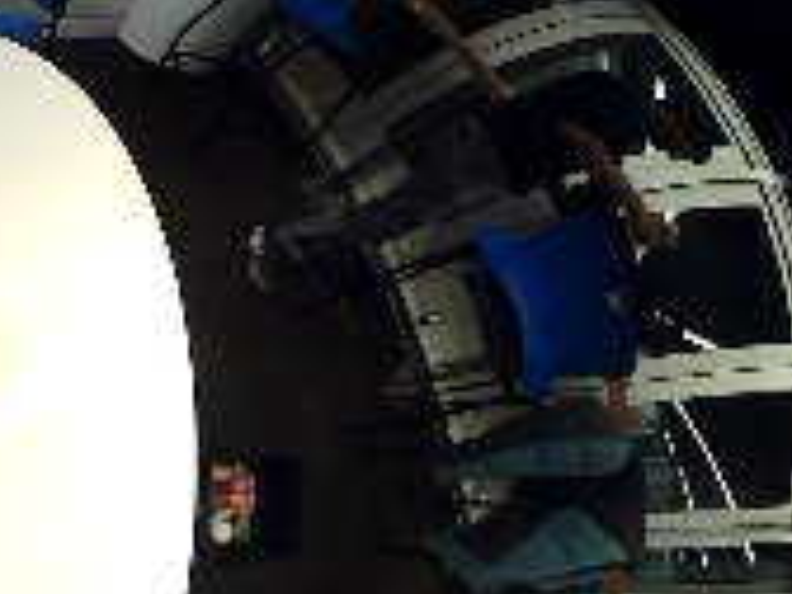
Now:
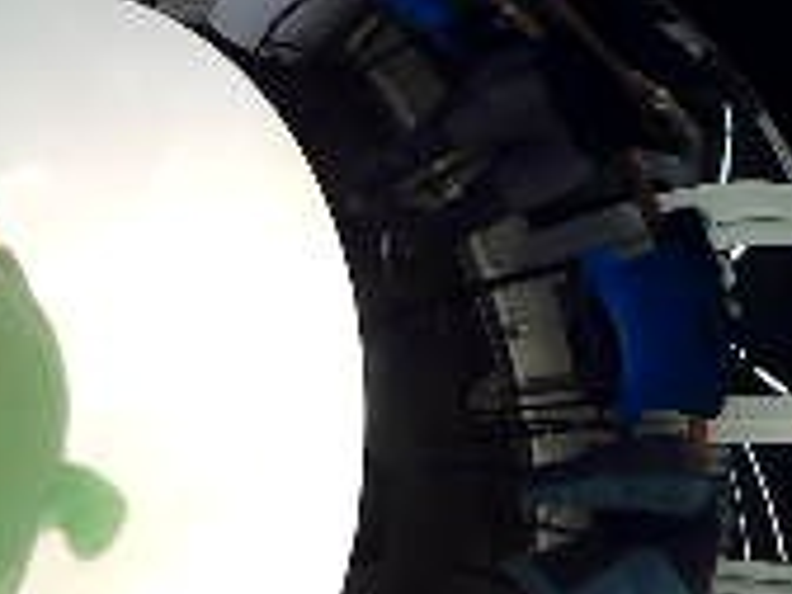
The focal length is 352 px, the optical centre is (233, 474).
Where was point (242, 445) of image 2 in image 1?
[62, 447]
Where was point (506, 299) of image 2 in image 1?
[414, 288]
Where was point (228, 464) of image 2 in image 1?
[50, 466]
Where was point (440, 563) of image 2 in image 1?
[369, 548]
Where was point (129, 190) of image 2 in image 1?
out of view
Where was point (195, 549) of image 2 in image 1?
[26, 547]
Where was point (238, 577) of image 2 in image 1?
[72, 571]
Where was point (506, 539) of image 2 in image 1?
[427, 517]
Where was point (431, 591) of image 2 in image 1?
[363, 577]
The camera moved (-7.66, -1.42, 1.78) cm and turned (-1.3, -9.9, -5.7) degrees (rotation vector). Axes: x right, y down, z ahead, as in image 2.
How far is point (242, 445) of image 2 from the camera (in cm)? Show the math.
Match in image 1: (62, 447)
Lens distortion: too large to triangulate
Depth ≈ 21.6 cm
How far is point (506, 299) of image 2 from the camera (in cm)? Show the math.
Match in image 1: (414, 288)
Lens distortion: too large to triangulate
Depth ≈ 156.0 cm
